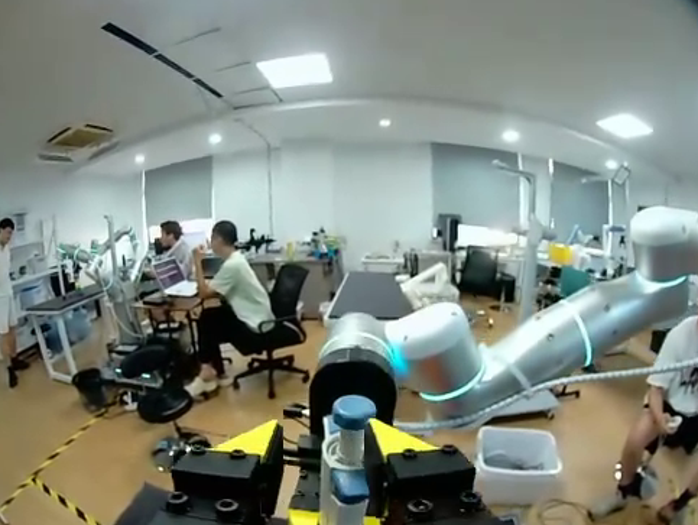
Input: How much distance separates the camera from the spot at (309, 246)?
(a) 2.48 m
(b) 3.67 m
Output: (b)
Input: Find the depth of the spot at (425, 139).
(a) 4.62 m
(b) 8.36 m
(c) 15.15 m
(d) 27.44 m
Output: (a)
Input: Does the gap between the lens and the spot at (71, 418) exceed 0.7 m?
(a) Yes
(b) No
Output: (a)
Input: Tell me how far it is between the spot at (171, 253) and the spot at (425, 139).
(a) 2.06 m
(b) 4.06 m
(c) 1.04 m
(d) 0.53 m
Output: (b)
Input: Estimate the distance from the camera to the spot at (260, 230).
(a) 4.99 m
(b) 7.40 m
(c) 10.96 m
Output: (a)
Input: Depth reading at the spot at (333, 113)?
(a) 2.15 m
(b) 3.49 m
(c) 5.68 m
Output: (b)
